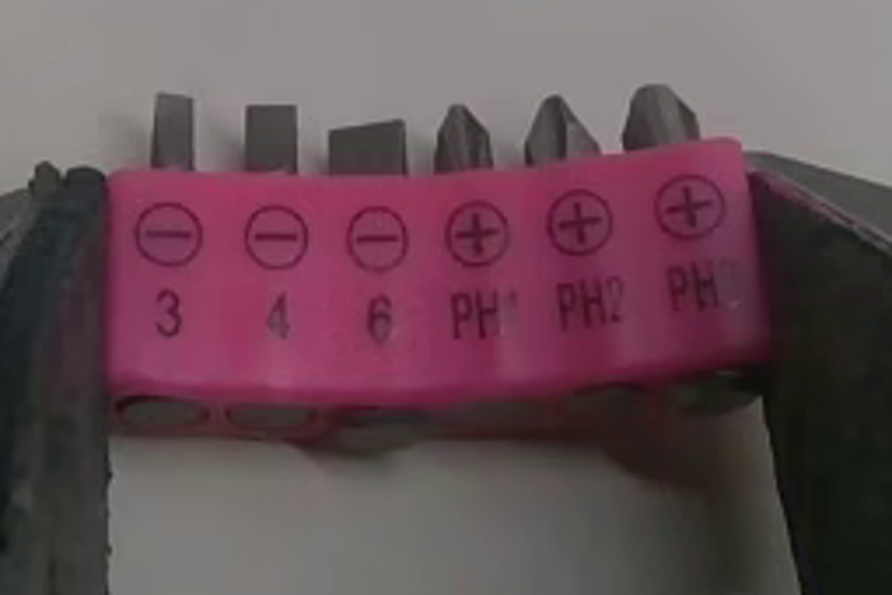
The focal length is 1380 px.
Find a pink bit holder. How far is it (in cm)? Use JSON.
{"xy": [428, 302], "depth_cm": 9.6}
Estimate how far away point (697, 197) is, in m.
0.096
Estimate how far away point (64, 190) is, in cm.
9.2
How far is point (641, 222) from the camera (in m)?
0.096
